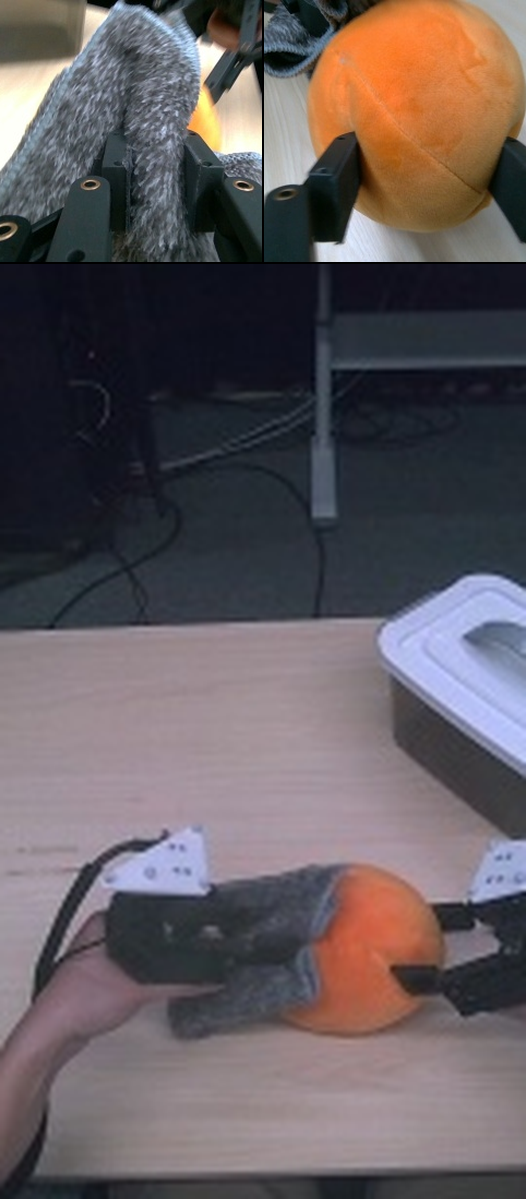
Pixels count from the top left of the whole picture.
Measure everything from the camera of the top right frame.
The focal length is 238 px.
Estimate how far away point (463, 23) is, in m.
0.084
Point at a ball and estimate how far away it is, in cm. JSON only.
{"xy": [415, 109], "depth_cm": 7.8}
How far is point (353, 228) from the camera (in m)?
0.163
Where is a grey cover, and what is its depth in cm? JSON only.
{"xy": [286, 41], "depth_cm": 12.2}
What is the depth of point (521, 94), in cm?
8.6
